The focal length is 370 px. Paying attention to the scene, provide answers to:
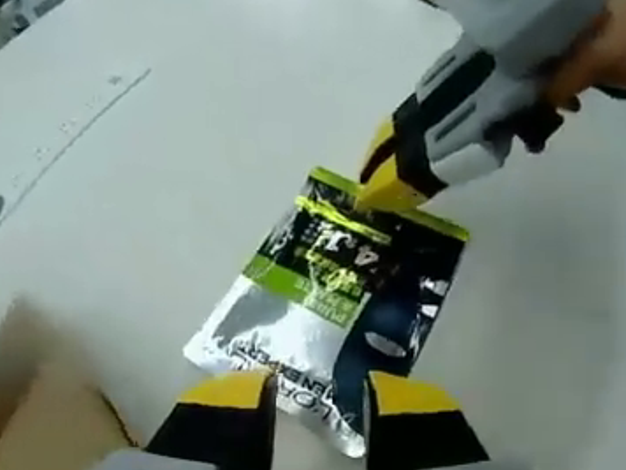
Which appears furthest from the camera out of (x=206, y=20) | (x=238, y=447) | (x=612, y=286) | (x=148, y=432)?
(x=206, y=20)

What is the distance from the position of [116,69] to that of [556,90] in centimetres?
46.8

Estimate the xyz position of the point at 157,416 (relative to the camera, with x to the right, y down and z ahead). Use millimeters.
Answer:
(-93, 110, 190)

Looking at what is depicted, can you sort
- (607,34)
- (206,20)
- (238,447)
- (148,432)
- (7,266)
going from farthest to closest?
(206,20) → (7,266) → (148,432) → (607,34) → (238,447)

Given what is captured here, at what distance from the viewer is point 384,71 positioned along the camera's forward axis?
0.340m

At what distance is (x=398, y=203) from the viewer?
21.0cm

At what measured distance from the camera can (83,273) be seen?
0.797 ft

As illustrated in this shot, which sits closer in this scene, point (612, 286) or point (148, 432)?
point (148, 432)

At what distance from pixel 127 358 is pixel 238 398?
0.157 meters

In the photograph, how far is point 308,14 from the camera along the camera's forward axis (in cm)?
41.8

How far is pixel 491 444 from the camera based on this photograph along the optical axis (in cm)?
16.9

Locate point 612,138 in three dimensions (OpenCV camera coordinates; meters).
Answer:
(0.311, -0.092, 0.282)

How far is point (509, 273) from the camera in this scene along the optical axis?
0.223 meters

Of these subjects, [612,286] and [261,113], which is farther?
[261,113]

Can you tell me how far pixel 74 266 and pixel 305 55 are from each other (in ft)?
1.000

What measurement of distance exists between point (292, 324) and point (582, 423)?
19.7cm

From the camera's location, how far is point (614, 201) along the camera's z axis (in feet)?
0.800

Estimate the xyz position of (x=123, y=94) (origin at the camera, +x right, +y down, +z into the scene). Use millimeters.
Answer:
(-215, -154, 358)

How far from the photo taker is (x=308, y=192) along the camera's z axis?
26.5 cm

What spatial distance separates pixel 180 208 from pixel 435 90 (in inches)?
7.74

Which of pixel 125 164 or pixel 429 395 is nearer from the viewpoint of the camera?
pixel 429 395

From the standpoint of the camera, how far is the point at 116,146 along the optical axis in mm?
312

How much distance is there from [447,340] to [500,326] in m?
0.037
